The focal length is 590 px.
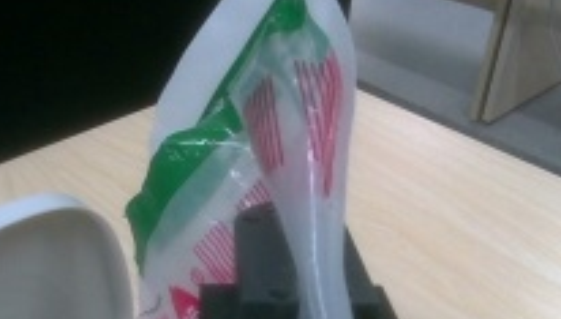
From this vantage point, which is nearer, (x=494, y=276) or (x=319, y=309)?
(x=319, y=309)

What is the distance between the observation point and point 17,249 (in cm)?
16.0

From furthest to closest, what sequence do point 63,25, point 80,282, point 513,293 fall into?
point 63,25 > point 513,293 > point 80,282

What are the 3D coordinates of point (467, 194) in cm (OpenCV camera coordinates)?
(14.4, 2.9, 47.6)

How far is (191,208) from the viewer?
0.141 m

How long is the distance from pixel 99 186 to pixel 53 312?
0.982ft

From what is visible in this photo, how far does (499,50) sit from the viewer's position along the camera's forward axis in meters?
1.736

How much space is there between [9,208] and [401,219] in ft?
1.096

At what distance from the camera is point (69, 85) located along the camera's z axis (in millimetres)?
790

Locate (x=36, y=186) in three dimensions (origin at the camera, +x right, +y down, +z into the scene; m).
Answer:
(-0.199, 0.022, 0.466)

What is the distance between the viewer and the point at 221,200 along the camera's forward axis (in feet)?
0.440

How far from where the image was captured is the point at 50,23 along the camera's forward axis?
0.739 metres

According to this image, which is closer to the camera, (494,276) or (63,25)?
(494,276)

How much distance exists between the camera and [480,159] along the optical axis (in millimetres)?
519

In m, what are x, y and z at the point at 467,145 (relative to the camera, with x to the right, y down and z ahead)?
(0.161, -0.011, 0.535)

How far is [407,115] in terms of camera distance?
0.578 metres

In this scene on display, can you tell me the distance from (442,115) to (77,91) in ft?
4.460

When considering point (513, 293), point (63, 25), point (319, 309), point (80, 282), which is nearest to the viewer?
point (319, 309)

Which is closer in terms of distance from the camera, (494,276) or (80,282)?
(80,282)

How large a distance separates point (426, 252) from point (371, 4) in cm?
243.0

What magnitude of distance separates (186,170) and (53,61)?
2.260 ft

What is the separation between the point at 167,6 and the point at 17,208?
72.1cm

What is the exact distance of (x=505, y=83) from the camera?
6.002 ft
